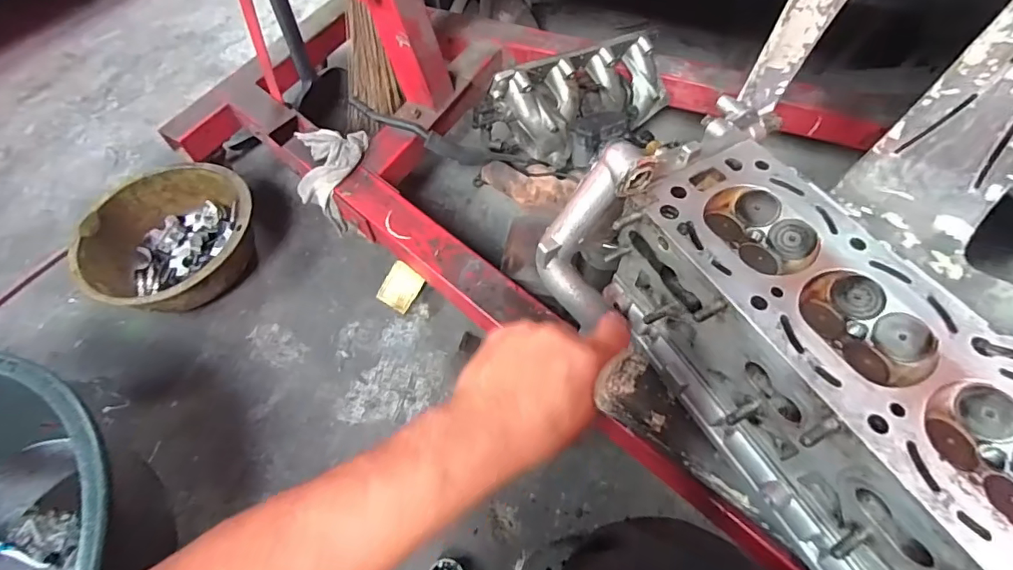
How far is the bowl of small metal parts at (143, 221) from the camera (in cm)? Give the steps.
Edges: (68, 249), (254, 249)
True size ≈ 36.7 cm
Apparent size = 254 − 68 = 186 px
Focal length ≈ 510 px
Distance from the camera = focal length × true size / apparent size = 510 × 36.7 / 186 = 100.6 cm
